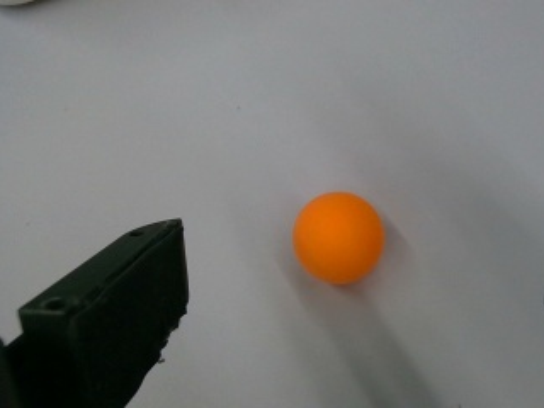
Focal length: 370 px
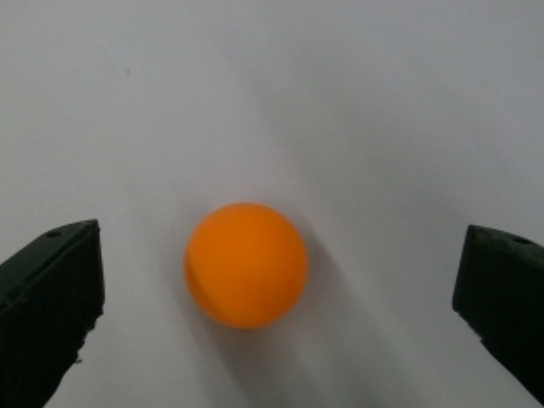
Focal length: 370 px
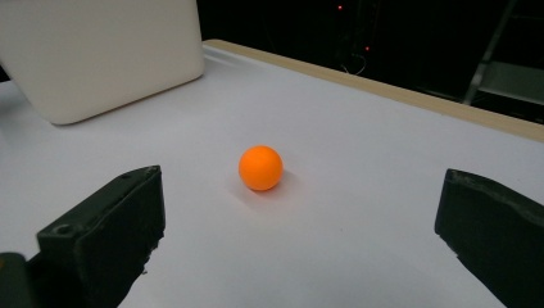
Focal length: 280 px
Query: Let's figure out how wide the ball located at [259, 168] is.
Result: about 3.9 centimetres
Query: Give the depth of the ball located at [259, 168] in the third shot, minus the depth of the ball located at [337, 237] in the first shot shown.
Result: 8.9 centimetres
